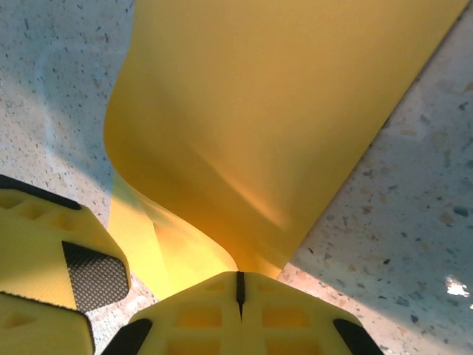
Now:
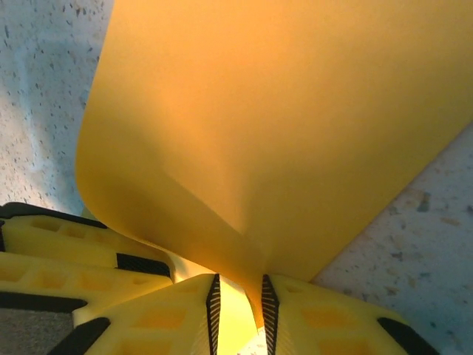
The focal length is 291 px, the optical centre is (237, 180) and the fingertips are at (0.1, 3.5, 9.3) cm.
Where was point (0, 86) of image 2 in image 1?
[22, 76]
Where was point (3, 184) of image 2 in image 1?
[26, 171]
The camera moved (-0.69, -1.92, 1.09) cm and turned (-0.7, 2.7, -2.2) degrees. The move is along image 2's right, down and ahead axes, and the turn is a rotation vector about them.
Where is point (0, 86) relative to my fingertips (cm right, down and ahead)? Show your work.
Same point in image 1: (22, 76)
Lens distortion: small
Corrected for the turn = (22, 76) rotated by (0.7, -2.7, 2.2) degrees = (3, 59)
Parallax in y = 59 - 86 = -27 px
Pixels from centre = 59 - 180 = -121 px
Depth = (focal length * move down - pixels from centre * move ahead) / parallax = (291 * (-1.92) - (-121) * 1.09) / (-27) = (-558.72 - (-131.89)) / (-27) = -426.83 / (-27) = 15.8 cm
Right of the camera ≈ -13.1 cm
Down from the camera ≈ -5.2 cm
Offset = (right, down, depth) - fingertips = (-13.1, -5.2, 15.8) - (0.1, 3.5, 9.3) = (-13.2, -8.7, 6.5) cm
Would closing now pinch that exact spot? no
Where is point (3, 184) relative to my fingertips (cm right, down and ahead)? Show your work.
Same point in image 1: (26, 171)
Lens distortion: small
Corrected for the turn = (26, 171) rotated by (0.7, -2.7, 2.2) degrees = (5, 158)
Parallax in y = 158 - 184 = -26 px
Pixels from centre = 158 - 180 = -22 px
Depth = (focal length * move down - pixels from centre * move ahead) / parallax = (291 * (-1.92) - (-22) * 1.09) / (-26) = (-558.72 - (-23.98)) / (-26) = -534.74 / (-26) = 20.6 cm
Right of the camera ≈ -16.9 cm
Down from the camera ≈ 0.3 cm
Offset = (right, down, depth) - fingertips = (-16.9, 0.3, 20.6) - (0.1, 3.5, 9.3) = (-17.0, -3.2, 11.3) cm
Would closing now pinch that exact spot? no
